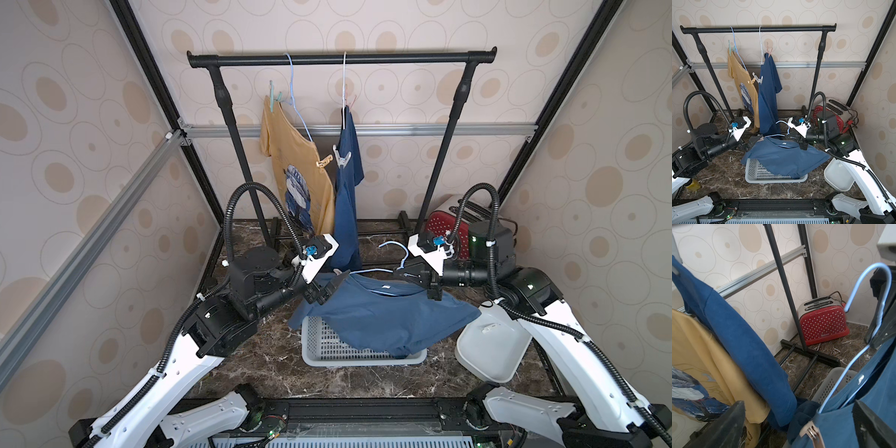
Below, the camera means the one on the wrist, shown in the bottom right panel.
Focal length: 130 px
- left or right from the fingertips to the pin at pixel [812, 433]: Right.
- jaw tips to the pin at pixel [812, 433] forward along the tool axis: 3.4 cm.
